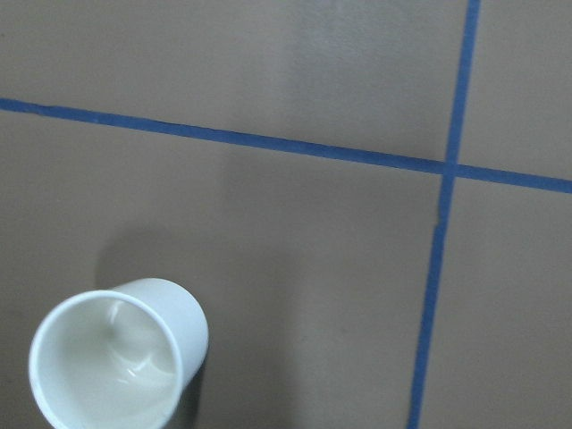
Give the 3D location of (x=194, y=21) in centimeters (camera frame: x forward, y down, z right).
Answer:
(33.4, -15.5, -7.5)

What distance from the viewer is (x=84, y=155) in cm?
33.8

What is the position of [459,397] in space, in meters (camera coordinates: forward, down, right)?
(0.320, 0.143, 0.134)

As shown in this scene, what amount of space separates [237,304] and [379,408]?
0.14 meters

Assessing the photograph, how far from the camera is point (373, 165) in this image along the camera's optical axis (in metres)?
0.33

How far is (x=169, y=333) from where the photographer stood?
25.8 centimetres

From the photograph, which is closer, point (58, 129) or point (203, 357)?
point (203, 357)

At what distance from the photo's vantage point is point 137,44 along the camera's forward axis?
1.101 ft

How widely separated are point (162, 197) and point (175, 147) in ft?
0.14

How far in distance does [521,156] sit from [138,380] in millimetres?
343

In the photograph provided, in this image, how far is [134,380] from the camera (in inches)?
12.48

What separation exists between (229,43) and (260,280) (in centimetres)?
19.2

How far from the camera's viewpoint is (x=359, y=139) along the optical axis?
32.6 cm

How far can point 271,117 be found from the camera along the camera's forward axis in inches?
13.00

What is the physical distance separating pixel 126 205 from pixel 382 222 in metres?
0.21

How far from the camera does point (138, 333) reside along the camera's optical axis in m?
0.33

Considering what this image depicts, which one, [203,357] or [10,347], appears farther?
[10,347]

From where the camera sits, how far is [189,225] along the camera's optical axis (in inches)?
13.10

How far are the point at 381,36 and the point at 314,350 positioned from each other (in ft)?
0.83

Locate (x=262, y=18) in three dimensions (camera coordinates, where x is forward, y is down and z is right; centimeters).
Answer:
(33.1, -15.6, -2.0)
